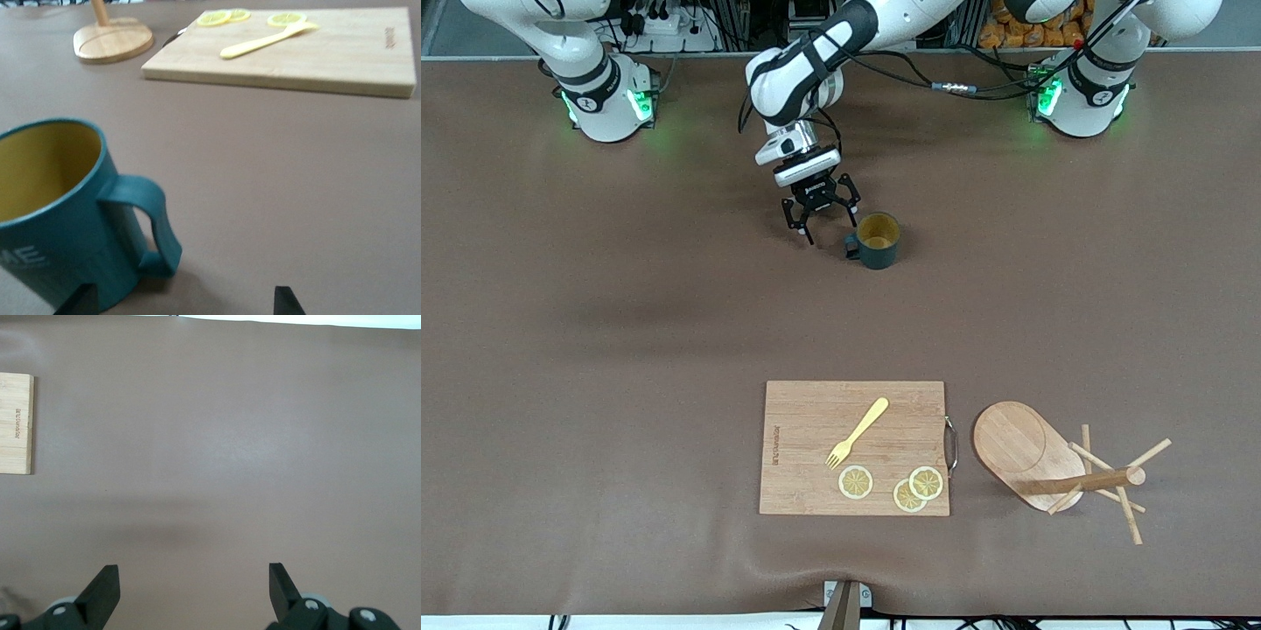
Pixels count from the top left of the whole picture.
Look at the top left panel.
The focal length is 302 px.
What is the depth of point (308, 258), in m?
0.198
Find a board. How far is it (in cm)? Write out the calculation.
Pixel: (288, 50)
Edge pixels: (156, 52), (413, 52)
Size in pixels = 413 - 156 = 257 px
Actual size ≈ 33.1 cm
Depth = focal length * actual size / size in pixels = 302 * 33.1 / 257 = 38.9 cm
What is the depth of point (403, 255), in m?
0.191
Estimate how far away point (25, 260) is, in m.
0.135
